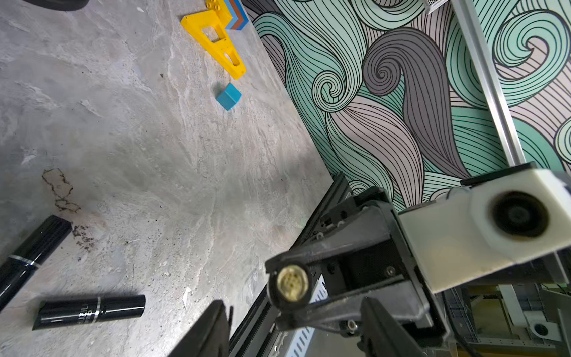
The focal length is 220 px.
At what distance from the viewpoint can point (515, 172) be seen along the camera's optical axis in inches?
3.90

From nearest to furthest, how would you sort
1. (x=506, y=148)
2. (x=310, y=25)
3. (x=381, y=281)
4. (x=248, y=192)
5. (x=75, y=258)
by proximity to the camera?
1. (x=381, y=281)
2. (x=75, y=258)
3. (x=248, y=192)
4. (x=506, y=148)
5. (x=310, y=25)

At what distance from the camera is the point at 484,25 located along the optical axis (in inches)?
17.67

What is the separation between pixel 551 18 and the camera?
0.403 meters

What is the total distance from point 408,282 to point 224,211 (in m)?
0.289

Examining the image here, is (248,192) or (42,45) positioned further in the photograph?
(248,192)

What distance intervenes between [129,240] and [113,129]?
0.422 feet

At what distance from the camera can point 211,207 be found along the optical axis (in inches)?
13.74

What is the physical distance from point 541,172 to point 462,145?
22.77 inches

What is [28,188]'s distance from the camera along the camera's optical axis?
21.8cm

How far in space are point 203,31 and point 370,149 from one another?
50.5 centimetres

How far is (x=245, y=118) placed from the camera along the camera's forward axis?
1.551ft

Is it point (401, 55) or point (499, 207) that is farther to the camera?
point (401, 55)

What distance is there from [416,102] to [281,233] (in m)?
0.463

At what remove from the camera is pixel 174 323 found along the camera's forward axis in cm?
26.5

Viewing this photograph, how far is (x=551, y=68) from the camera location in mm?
426

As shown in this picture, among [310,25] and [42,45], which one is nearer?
[42,45]

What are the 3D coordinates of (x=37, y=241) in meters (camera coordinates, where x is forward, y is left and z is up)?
(0.198, 0.208, -0.049)

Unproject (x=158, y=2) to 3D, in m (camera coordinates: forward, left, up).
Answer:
(0.401, 0.216, 0.281)

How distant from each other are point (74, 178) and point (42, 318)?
12.1 centimetres

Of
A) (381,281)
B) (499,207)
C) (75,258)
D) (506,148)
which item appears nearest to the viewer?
(499,207)

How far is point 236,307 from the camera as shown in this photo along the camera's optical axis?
1.074 feet

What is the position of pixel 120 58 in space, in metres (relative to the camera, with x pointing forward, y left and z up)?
(0.321, 0.225, 0.154)
